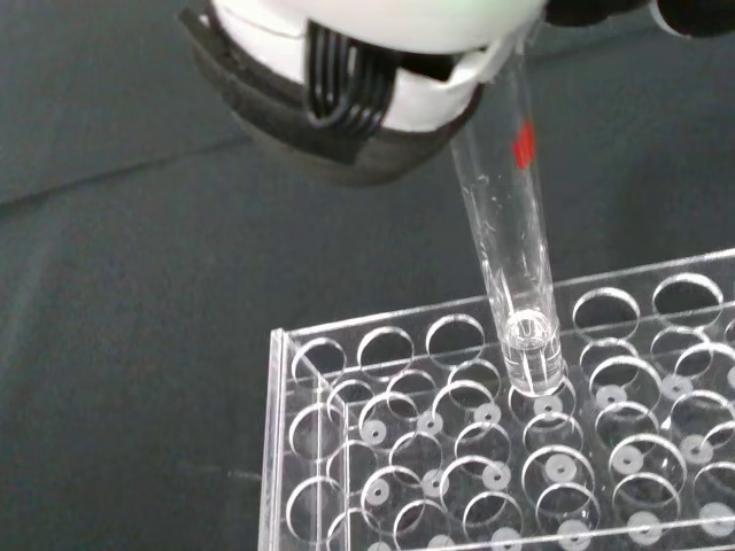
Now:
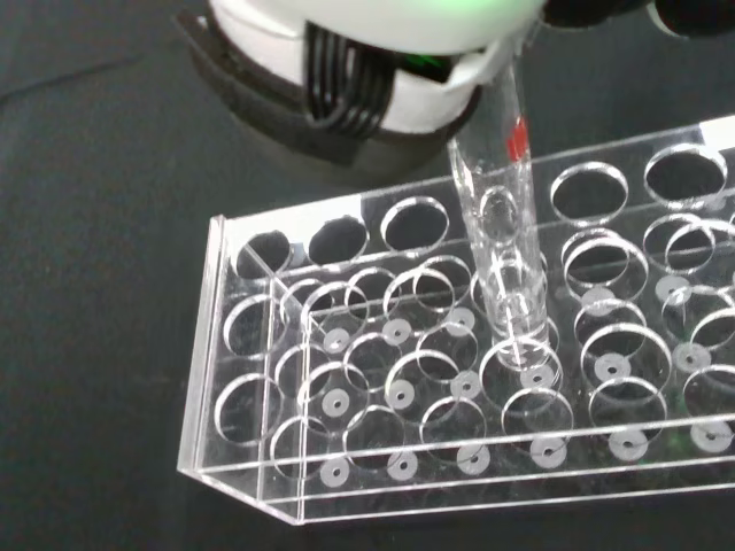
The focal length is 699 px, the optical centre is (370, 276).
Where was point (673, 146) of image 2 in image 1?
[675, 275]
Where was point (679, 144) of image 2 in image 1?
[680, 274]
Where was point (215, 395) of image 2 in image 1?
[285, 497]
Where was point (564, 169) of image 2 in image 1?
[583, 293]
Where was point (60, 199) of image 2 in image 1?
[104, 292]
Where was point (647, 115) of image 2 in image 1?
[644, 223]
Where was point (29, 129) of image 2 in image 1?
[70, 223]
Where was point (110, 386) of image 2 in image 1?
[161, 473]
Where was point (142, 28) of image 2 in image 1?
[176, 129]
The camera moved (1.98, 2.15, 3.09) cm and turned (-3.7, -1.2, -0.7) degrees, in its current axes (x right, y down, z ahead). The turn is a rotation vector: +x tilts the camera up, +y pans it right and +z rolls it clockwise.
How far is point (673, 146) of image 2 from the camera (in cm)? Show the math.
Match in image 1: (675, 275)
Lens distortion: small
Corrected for the turn = (675, 275) rotated by (3.7, 1.2, 0.7) degrees = (693, 233)
Parallax in y = 233 - 146 = 87 px
Pixels from centre = 233 - 276 = -43 px
Depth = (focal length · move down - pixels from centre · move ahead) / parallax = (699 · 2.15 - (-43) · 3.09) / 87 = (1502.85 - (-132.87)) / 87 = 1635.72 / 87 = 18.8 cm
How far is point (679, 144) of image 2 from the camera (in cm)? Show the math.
Match in image 1: (680, 274)
Lens distortion: small
Corrected for the turn = (680, 274) rotated by (3.7, 1.2, 0.7) degrees = (699, 232)
Parallax in y = 232 - 144 = 88 px
Pixels from centre = 232 - 276 = -44 px
Depth = (focal length · move down - pixels from centre · move ahead) / parallax = (699 · 2.15 - (-44) · 3.09) / 88 = (1502.85 - (-135.96)) / 88 = 1638.81 / 88 = 18.6 cm
